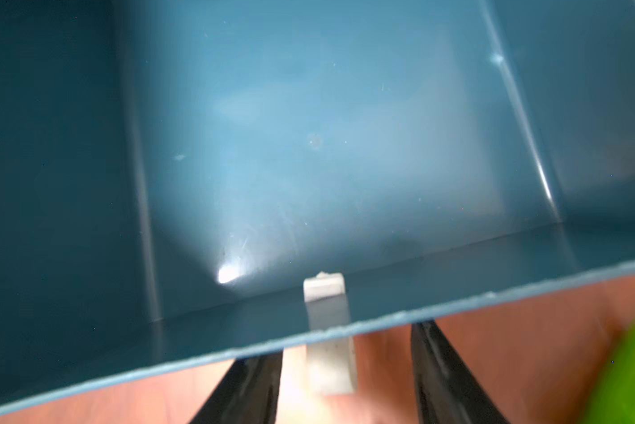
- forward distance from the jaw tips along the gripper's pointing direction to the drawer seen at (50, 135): 4cm
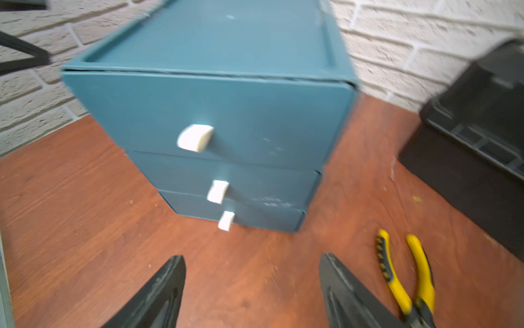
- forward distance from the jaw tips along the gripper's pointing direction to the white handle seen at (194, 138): 5cm
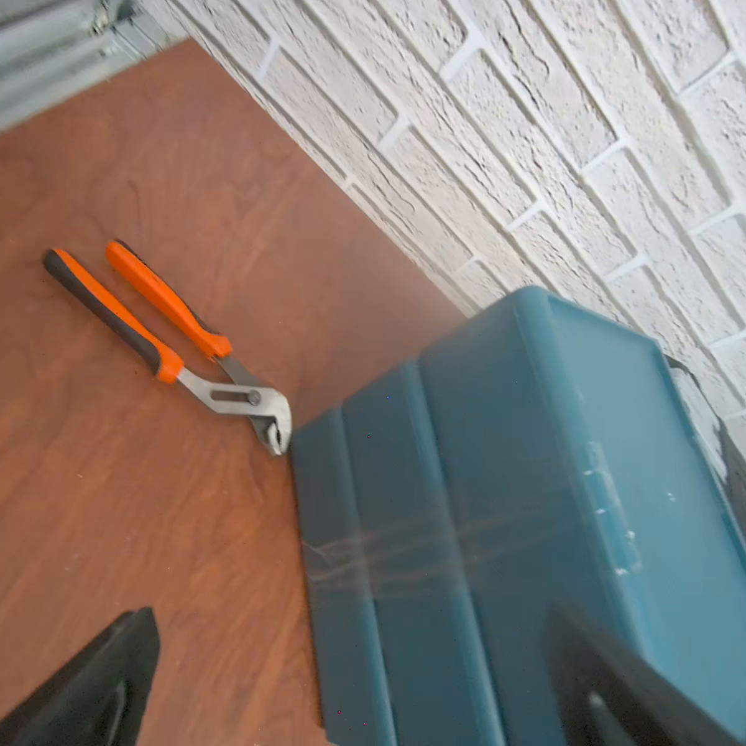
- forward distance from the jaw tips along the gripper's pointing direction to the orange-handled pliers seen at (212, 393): 22cm
